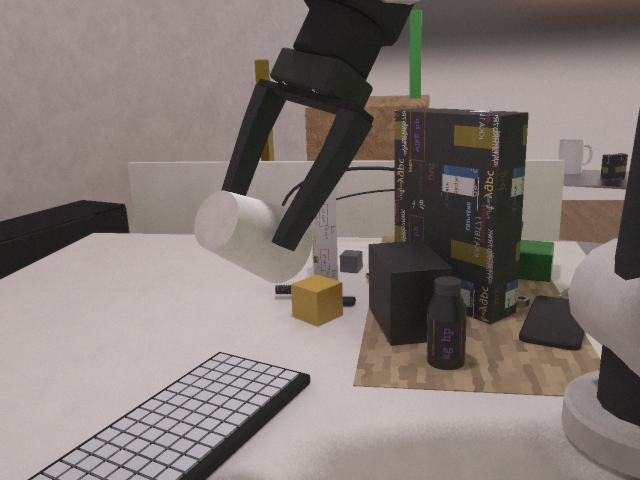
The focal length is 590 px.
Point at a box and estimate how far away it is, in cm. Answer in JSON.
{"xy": [465, 197], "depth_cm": 79.2}
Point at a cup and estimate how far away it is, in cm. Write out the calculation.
Pixel: (249, 236)
Edge pixels: (201, 206), (307, 259)
Size in pixels = √((307 − 201)² + (259 − 206)²) = 119 px
Actual size ≈ 9.3 cm
Distance from the camera = focal length × actual size ÷ size in pixels = 590 × 9.3 ÷ 119 = 46.1 cm
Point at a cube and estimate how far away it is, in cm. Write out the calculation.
Pixel: (317, 300)
Edge pixels: (292, 300), (342, 300)
Size in pixels = 342 − 292 = 50 px
Actual size ≈ 7.1 cm
Distance from the camera = focal length × actual size ÷ size in pixels = 590 × 7.1 ÷ 50 = 83.8 cm
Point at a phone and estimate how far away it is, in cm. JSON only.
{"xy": [552, 324], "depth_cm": 77.7}
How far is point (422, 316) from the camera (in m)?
0.75
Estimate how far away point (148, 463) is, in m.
0.52
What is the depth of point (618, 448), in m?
0.50
